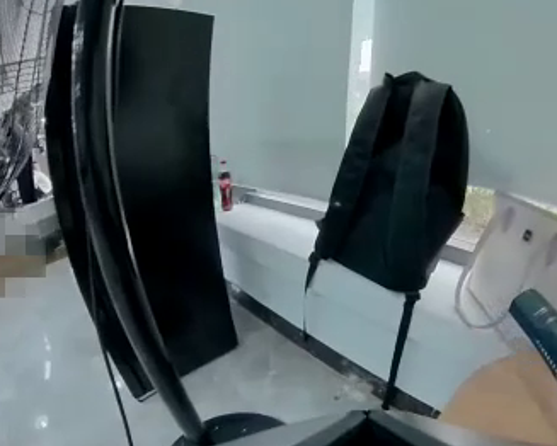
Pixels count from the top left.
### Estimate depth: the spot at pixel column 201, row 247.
77.6 centimeters.

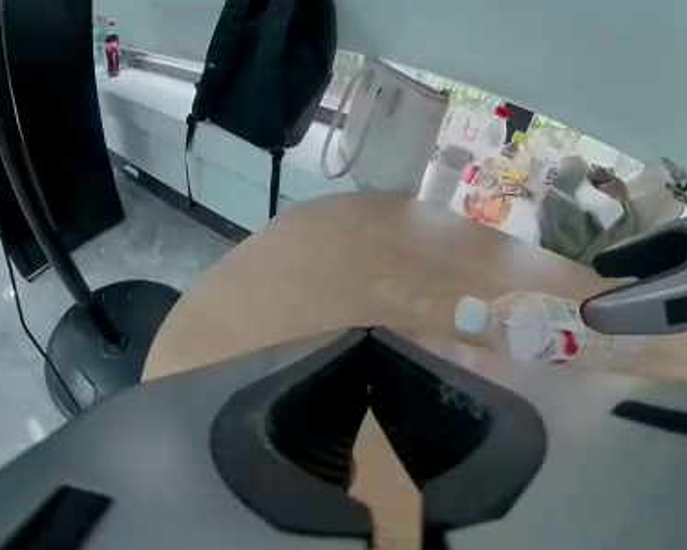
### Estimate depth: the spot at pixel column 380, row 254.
33.4 centimeters.

